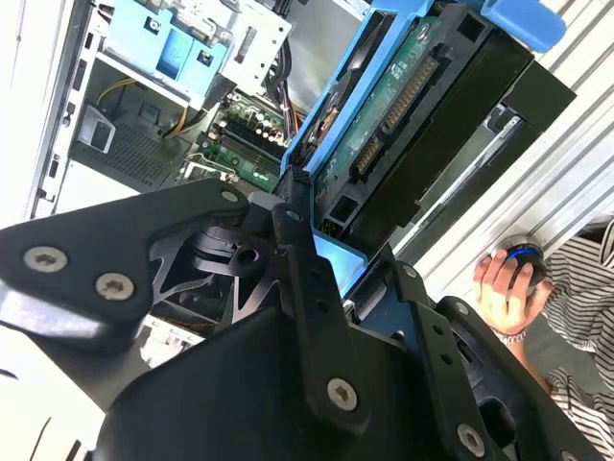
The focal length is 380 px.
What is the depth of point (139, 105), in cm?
46.9
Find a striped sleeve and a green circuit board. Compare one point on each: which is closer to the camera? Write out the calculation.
Striped sleeve: at (589, 410), depth ≈ 71.0 cm
Green circuit board: at (378, 106), depth ≈ 12.4 cm
Depths: 12.4 < 71.0
Closer to the camera: green circuit board
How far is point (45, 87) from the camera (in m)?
0.30
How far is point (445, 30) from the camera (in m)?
0.10
